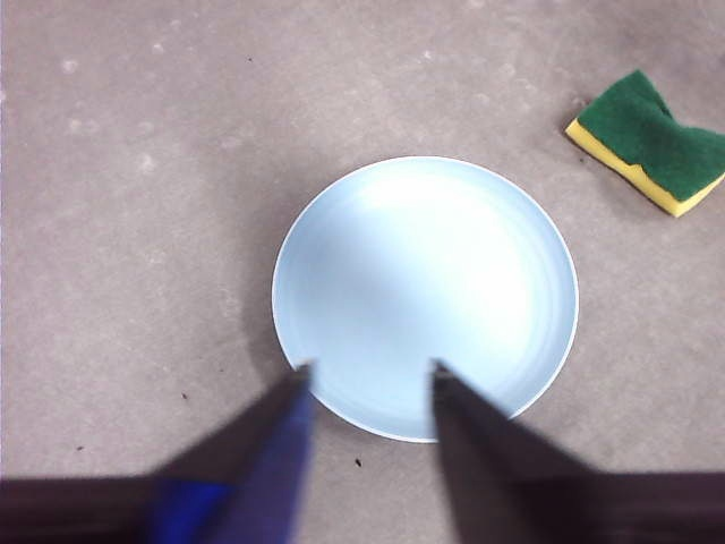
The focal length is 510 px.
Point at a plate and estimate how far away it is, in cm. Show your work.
Location: (421, 260)
Edge pixels: (280, 339), (567, 252)
Apparent span = √((567 − 280)² + (339 − 252)²) = 300 px
True span ≈ 19.9 cm
Depth = focal length × true span / apparent span = 510 × 19.9 / 300 = 33.8 cm
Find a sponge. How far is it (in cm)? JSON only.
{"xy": [673, 161], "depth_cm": 35.7}
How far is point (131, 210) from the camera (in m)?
0.41
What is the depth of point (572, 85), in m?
0.43
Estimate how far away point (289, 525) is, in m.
0.11
